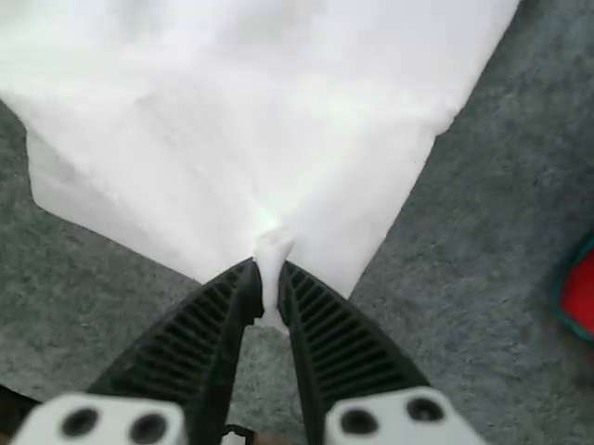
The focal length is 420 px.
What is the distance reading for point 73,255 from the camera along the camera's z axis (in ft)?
0.62

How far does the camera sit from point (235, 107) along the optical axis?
0.15 meters

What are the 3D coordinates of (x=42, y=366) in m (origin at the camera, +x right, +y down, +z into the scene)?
(-0.132, 0.079, 0.223)

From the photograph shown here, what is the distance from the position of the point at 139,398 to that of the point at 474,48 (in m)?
0.14

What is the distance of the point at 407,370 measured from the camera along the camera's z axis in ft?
0.28

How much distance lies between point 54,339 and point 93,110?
0.13 meters

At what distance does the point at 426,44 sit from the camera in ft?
0.46

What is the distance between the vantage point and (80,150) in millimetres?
160

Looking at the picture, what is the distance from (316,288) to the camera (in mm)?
115

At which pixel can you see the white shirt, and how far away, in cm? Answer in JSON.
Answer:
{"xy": [260, 111], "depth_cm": 15.2}

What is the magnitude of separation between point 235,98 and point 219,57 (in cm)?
1.4

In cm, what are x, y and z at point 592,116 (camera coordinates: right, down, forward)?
(10.8, -3.6, 15.1)

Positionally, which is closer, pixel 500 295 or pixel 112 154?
pixel 112 154

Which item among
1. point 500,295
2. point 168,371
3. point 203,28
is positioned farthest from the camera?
point 500,295

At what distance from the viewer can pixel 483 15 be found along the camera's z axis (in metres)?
0.14

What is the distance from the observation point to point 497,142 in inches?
6.16

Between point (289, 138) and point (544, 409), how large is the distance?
0.20m

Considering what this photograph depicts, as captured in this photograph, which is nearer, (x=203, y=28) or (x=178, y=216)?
(x=203, y=28)
